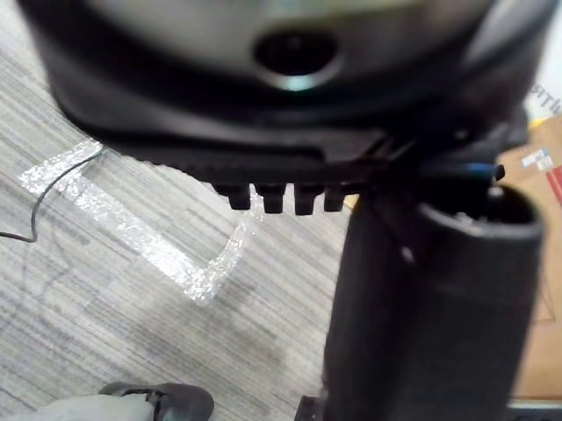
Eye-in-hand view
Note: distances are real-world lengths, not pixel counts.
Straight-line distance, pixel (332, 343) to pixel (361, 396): 0.012 m.
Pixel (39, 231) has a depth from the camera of 0.488 m.
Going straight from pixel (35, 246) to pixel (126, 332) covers 0.230 m.
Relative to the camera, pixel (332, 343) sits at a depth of 0.061 m.
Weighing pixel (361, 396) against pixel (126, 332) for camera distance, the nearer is pixel (361, 396).
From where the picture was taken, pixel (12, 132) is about 0.511 m away.
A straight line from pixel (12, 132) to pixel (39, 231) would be 0.214 m long.
